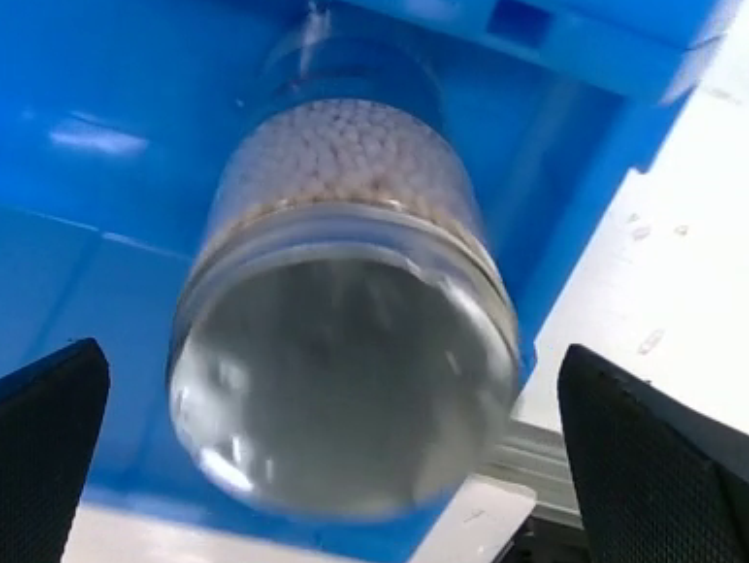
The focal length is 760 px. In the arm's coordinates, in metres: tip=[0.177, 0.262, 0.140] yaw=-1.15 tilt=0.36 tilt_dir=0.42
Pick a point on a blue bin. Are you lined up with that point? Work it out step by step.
Blue bin: pixel (16, 4)
Where the gripper would land: (331, 362)
Error right in the picture ≈ -0.102 m
Error up in the picture ≈ 0.044 m
Picture right, in the arm's axes = (cos(yaw), sin(yaw)) = (cos(-1.15), sin(-1.15)) = (0.408, -0.913)
Picture up, in the arm's axes = (-sin(yaw), cos(yaw)) = (0.913, 0.408)
Move = error right × picture right + error up × picture up = -0.102 × (0.408, -0.913) + 0.044 × (0.913, 0.408) = (-0.001, 0.111) m
New position = tip + move = (0.177, 0.262) + (-0.001, 0.111) = (0.176, 0.373) m
Length of the move = √((-0.001)² + 0.111²) = 0.111 m
Lined up (within 0.02 m)? 0.111 ≥ 0.02, so no
